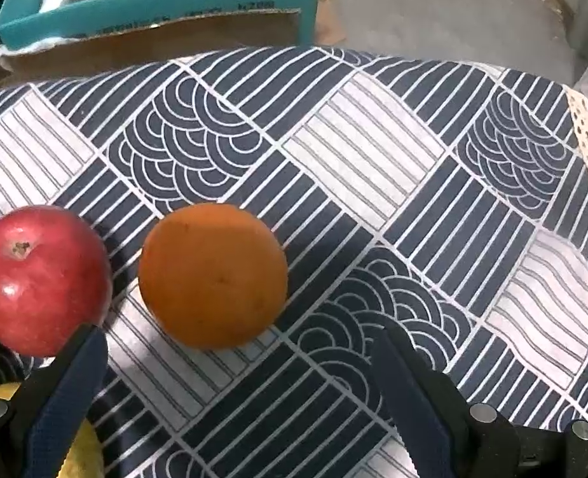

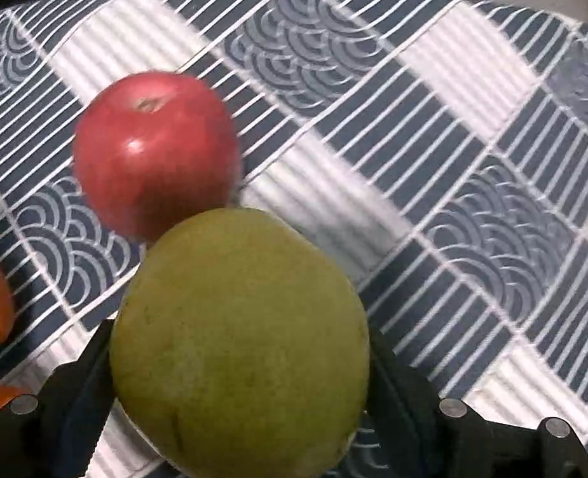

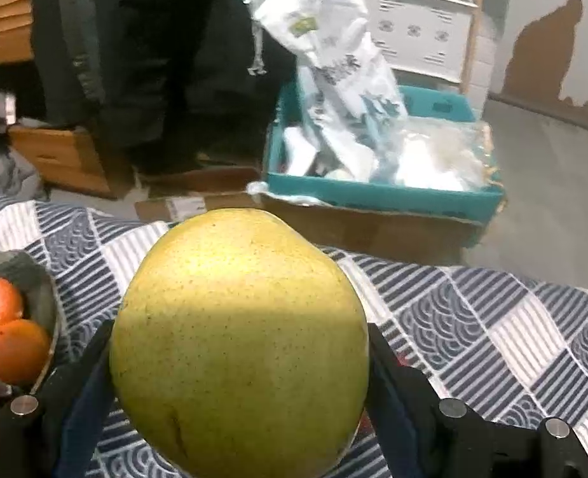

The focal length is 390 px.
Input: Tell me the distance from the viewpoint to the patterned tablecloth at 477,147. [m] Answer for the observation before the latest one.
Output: It's roughly 0.194 m from the lens.
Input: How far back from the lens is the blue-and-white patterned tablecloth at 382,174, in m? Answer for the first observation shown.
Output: Maybe 0.215 m.
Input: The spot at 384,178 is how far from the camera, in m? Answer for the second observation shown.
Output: Estimated at 0.187 m.
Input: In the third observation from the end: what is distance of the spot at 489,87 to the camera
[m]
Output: Depth: 0.228 m.
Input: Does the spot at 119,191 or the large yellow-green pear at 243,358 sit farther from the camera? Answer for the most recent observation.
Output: The spot at 119,191 is the farther one.
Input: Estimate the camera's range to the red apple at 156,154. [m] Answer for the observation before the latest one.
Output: It's about 0.123 m away.
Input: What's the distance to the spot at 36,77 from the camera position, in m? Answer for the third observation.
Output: I'd estimate 0.852 m.
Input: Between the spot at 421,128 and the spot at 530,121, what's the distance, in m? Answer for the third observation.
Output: Roughly 1.213 m in a straight line.
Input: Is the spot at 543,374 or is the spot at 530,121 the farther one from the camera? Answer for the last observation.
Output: The spot at 530,121 lies farther out.
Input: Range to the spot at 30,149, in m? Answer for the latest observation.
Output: Close to 0.869 m.
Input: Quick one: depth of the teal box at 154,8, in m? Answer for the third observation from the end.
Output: Approximately 0.317 m.
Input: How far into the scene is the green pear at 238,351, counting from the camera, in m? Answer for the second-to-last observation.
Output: Estimated at 0.075 m.
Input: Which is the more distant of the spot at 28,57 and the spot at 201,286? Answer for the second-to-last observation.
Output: The spot at 28,57 sits farther back.
